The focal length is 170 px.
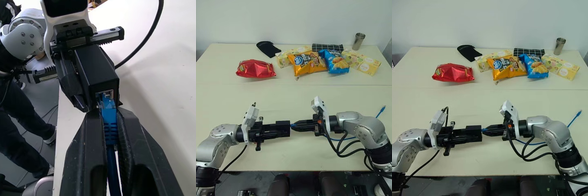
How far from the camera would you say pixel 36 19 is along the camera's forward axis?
216mm

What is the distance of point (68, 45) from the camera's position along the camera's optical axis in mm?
157

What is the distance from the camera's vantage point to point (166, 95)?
8.57 inches

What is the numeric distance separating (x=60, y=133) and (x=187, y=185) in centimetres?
17.6

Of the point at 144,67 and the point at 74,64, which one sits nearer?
the point at 74,64

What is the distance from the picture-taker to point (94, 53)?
132 mm

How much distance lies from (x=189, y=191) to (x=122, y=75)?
181mm

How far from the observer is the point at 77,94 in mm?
117

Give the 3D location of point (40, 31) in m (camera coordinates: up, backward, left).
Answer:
(0.089, -0.224, 0.078)

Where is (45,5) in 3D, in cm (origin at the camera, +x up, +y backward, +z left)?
(7.5, -13.4, 4.2)

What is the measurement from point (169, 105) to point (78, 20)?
0.140 meters

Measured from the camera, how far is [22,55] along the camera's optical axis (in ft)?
0.801

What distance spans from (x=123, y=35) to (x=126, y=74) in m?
0.109

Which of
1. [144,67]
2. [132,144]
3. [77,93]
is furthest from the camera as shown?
[144,67]

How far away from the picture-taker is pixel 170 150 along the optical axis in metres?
0.172

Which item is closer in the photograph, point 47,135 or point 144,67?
point 144,67

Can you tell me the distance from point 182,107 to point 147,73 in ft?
0.264

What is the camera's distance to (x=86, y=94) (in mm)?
116

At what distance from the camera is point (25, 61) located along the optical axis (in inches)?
10.35

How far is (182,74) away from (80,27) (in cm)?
15.0

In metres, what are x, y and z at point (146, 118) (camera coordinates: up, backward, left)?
(-0.025, -0.207, -0.058)

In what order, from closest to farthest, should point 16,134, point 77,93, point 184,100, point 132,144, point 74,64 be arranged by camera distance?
point 132,144
point 77,93
point 74,64
point 184,100
point 16,134

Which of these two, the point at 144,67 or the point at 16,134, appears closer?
the point at 144,67
